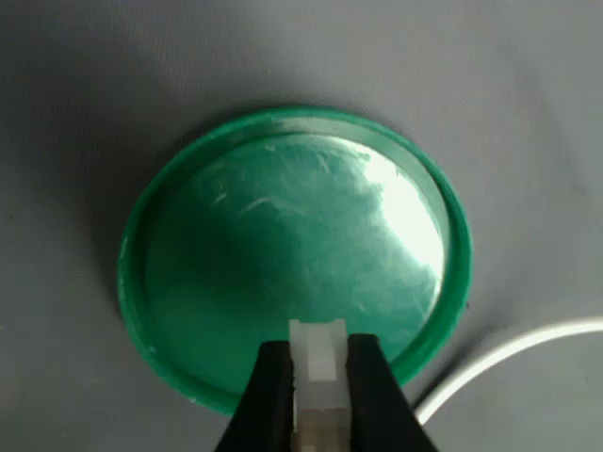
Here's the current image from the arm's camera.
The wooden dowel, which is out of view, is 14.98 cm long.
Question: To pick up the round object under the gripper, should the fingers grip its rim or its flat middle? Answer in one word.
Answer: Rim

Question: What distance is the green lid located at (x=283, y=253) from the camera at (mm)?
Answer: 142

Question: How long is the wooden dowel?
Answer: 14.98 cm long

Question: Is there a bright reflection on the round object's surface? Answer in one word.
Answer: Yes

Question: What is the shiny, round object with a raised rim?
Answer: It looks like a green plastic lid.

